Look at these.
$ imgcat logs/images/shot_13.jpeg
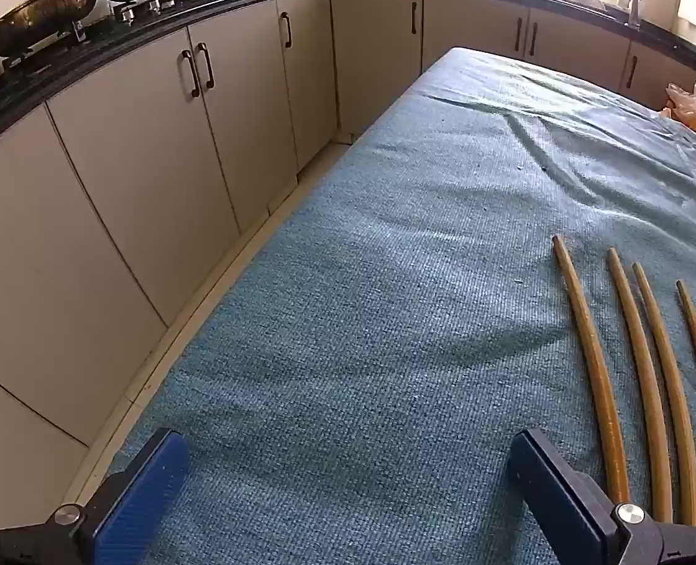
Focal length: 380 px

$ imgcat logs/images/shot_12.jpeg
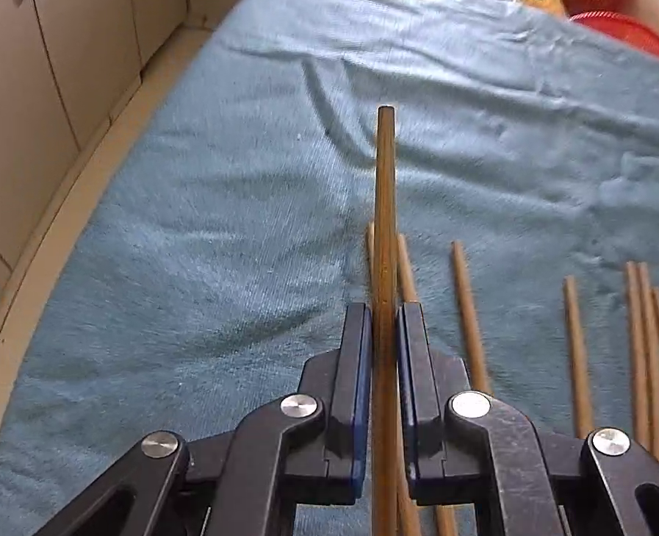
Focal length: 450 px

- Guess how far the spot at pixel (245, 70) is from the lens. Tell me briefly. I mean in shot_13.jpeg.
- 93.5 centimetres from the camera.
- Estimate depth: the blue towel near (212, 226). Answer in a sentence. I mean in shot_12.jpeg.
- That's 23.8 centimetres.
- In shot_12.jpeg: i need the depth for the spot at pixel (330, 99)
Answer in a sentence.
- The spot at pixel (330, 99) sits about 30.0 centimetres away.
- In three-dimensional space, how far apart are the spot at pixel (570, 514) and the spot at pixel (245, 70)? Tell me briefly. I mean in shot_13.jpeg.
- Around 114.2 centimetres, point to point.
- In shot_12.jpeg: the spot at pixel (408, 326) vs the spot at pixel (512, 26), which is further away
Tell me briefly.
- Farther: the spot at pixel (512, 26)
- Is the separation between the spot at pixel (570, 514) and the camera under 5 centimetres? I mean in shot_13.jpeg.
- no
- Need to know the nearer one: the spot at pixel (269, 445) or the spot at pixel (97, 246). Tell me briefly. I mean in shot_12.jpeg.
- Looks like the spot at pixel (269, 445).
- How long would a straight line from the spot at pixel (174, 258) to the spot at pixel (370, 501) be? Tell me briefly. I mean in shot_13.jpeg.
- 95.3 centimetres or so.
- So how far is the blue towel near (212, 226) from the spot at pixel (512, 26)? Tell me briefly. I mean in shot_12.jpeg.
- Somewhere around 37.9 centimetres.
